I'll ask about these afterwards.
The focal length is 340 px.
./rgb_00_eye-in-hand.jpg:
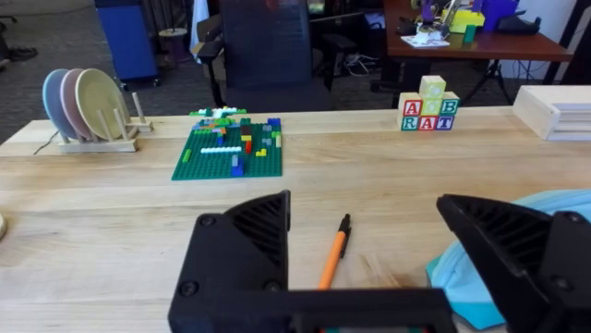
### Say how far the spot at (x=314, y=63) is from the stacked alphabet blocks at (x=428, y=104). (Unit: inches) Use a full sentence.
The distance separating the spot at (x=314, y=63) and the stacked alphabet blocks at (x=428, y=104) is roughly 70.2 inches.

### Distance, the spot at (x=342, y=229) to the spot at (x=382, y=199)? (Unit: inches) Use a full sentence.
Going straight from the spot at (x=342, y=229) to the spot at (x=382, y=199) covers 3.4 inches.

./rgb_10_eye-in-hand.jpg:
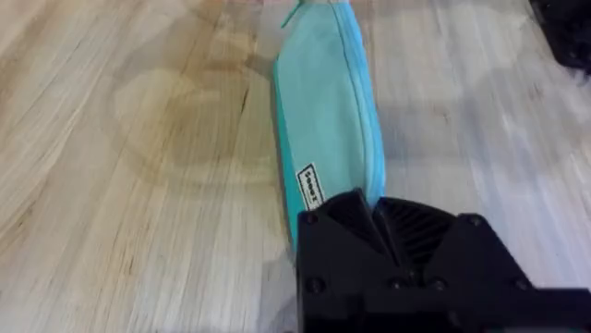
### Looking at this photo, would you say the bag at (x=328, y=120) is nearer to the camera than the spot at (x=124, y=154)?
yes

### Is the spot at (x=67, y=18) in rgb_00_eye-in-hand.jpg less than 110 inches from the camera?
no

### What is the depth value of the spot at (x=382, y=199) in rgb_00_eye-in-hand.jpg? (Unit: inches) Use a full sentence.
The camera's distance to the spot at (x=382, y=199) in rgb_00_eye-in-hand.jpg comes out to 17.6 inches.

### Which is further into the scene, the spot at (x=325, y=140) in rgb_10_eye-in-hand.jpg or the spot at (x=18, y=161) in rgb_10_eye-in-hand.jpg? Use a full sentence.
Of the spot at (x=325, y=140) in rgb_10_eye-in-hand.jpg and the spot at (x=18, y=161) in rgb_10_eye-in-hand.jpg, the one farther from the camera is the spot at (x=18, y=161) in rgb_10_eye-in-hand.jpg.

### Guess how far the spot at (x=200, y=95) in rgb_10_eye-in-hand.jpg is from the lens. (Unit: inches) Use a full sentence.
The camera sees the spot at (x=200, y=95) in rgb_10_eye-in-hand.jpg at a depth of 12.7 inches.

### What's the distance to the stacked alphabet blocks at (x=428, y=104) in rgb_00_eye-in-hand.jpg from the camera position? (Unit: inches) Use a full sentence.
In camera coordinates, the stacked alphabet blocks at (x=428, y=104) in rgb_00_eye-in-hand.jpg has a depth of 22.3 inches.

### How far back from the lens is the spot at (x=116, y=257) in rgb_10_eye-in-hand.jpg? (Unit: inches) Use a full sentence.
The spot at (x=116, y=257) in rgb_10_eye-in-hand.jpg has a depth from the camera of 9.6 inches.

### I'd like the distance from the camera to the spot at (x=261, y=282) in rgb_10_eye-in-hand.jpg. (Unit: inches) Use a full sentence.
The camera sees the spot at (x=261, y=282) in rgb_10_eye-in-hand.jpg at a depth of 9.8 inches.

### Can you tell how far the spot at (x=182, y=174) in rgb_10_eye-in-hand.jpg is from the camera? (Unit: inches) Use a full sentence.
The camera sees the spot at (x=182, y=174) in rgb_10_eye-in-hand.jpg at a depth of 11.1 inches.

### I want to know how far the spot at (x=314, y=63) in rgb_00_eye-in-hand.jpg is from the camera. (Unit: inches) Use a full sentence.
The distance between the lens and the spot at (x=314, y=63) in rgb_00_eye-in-hand.jpg is 88.2 inches.

